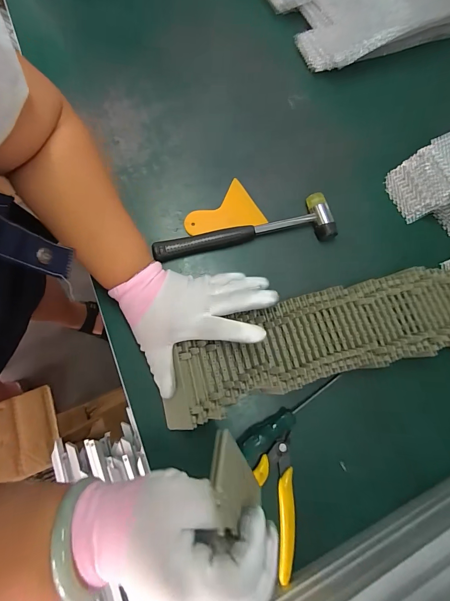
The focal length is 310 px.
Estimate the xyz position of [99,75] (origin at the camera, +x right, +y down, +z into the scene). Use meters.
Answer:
(-0.247, -0.445, 0.516)

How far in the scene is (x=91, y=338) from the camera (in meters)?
1.04

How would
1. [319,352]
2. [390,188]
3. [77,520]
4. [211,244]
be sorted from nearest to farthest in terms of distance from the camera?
1. [77,520]
2. [319,352]
3. [211,244]
4. [390,188]

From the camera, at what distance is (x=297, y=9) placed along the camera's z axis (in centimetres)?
43.8

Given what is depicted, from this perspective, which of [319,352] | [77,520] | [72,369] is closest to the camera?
[77,520]

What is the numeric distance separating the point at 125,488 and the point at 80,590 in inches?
2.62

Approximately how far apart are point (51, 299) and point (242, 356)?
2.405 feet

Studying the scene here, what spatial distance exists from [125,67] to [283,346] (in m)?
0.56

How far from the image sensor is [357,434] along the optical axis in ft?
1.42

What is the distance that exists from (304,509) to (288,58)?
636 mm

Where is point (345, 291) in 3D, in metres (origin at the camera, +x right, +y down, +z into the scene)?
(0.134, -0.017, 0.364)

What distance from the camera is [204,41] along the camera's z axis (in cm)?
48.7

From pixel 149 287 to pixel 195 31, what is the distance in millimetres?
512

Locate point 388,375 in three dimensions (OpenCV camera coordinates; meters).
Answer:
(0.213, 0.089, 0.454)

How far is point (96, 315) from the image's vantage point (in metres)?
0.99

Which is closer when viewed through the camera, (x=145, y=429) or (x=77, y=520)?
(x=77, y=520)

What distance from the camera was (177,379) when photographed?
34.3 cm

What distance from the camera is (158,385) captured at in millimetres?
341

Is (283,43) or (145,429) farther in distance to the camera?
(283,43)

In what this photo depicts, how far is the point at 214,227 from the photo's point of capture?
0.40 meters

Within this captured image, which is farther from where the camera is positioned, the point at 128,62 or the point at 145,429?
the point at 128,62

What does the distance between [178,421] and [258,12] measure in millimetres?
649

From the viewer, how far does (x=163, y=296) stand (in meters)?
0.33
